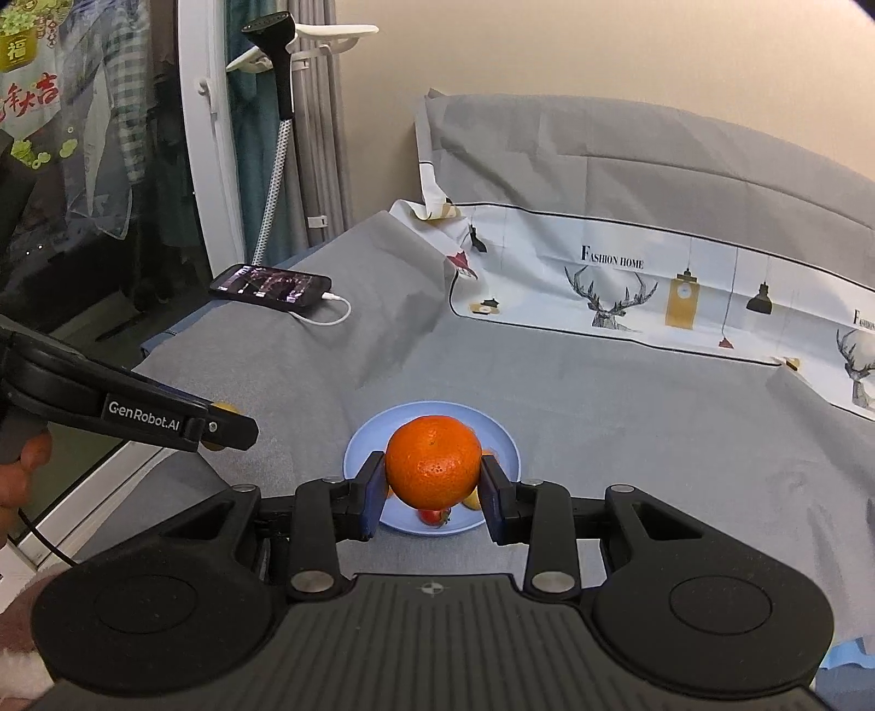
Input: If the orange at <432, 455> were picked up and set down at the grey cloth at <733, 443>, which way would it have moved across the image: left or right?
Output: right
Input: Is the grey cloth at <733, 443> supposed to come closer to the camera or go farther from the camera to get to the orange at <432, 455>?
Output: closer
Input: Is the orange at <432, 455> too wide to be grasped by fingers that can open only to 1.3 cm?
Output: yep
